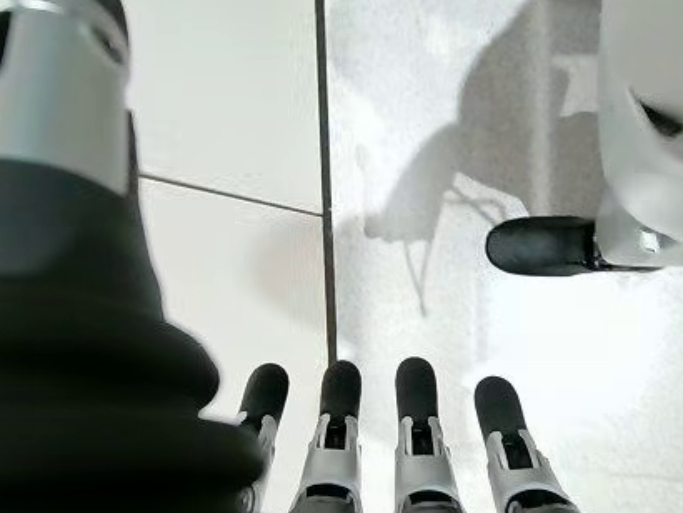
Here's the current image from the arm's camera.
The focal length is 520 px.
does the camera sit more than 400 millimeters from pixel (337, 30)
Yes
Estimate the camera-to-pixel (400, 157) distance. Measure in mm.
614
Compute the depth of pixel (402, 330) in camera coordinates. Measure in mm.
609
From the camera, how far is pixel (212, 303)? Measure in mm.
366
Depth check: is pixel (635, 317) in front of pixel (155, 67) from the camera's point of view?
No
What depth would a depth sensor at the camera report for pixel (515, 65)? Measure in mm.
586
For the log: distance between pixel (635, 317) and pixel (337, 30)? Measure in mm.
465
